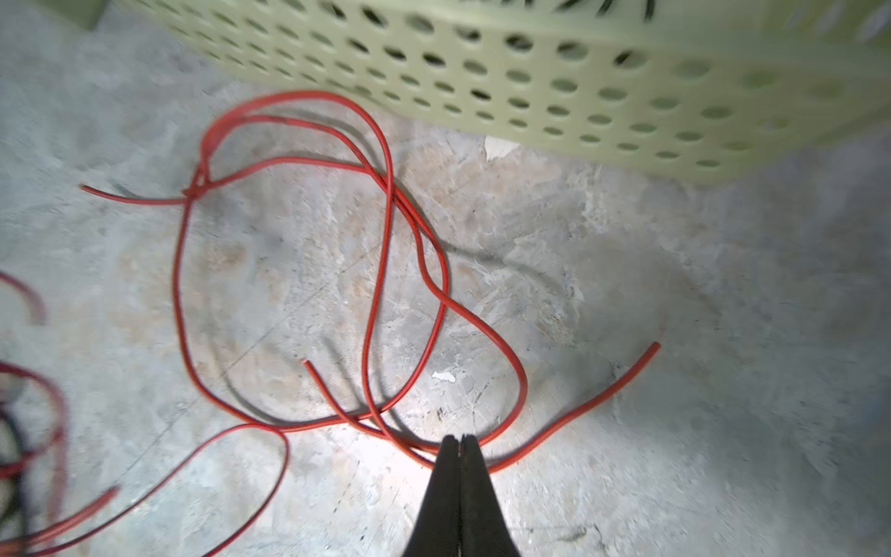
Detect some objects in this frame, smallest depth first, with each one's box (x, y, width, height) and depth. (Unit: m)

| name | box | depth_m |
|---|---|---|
| green plastic basket | [128, 0, 763, 183] | 0.093 |
| red wire | [31, 91, 629, 465] | 0.163 |

